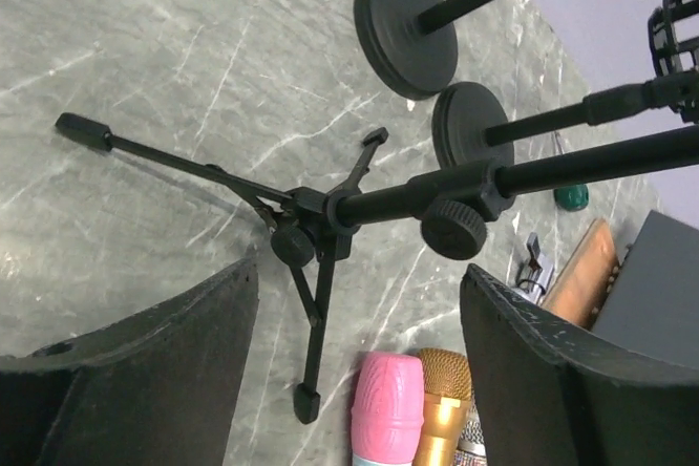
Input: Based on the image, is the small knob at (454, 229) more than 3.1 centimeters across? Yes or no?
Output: No.
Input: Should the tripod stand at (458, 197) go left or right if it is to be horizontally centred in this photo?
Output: Left.
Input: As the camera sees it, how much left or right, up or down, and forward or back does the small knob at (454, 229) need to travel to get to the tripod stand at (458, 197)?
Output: 0.2 centimeters right, 1.0 centimeters up and 0.5 centimeters forward.
